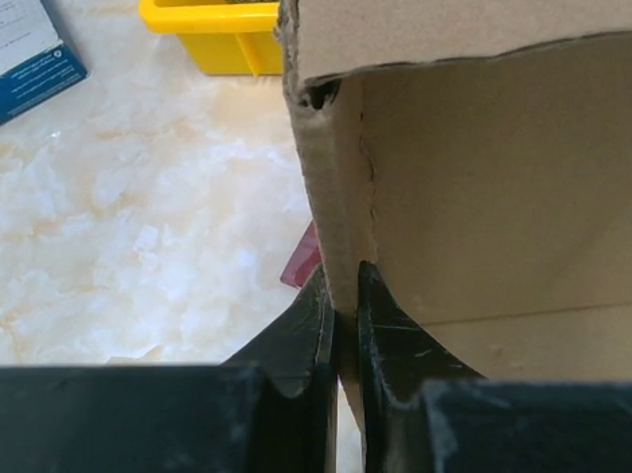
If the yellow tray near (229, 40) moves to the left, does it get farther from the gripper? Yes.
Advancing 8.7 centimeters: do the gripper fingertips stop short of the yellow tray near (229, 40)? Yes.
